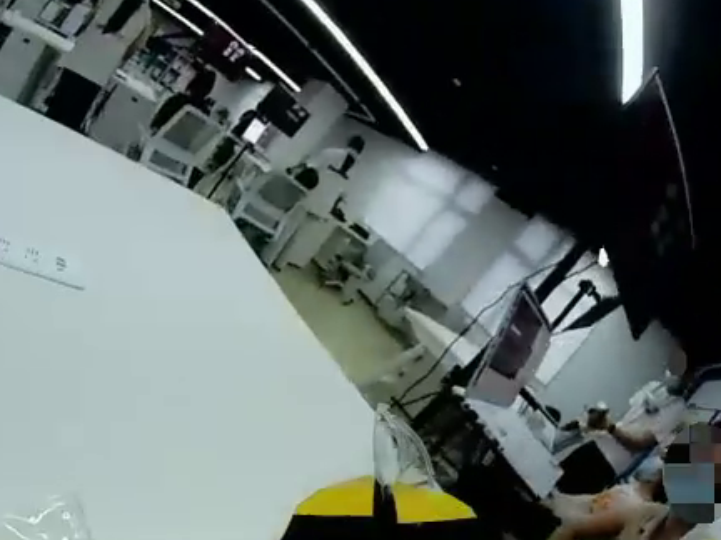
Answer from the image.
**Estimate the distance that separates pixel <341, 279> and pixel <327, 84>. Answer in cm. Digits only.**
375.5

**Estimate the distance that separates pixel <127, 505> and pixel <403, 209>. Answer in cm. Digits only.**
544.3

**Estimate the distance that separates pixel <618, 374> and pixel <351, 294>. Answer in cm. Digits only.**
367.2

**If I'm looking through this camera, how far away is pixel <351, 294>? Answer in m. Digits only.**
4.673

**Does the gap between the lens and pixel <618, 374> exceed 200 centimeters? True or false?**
True

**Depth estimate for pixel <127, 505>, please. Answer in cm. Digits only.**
16.1

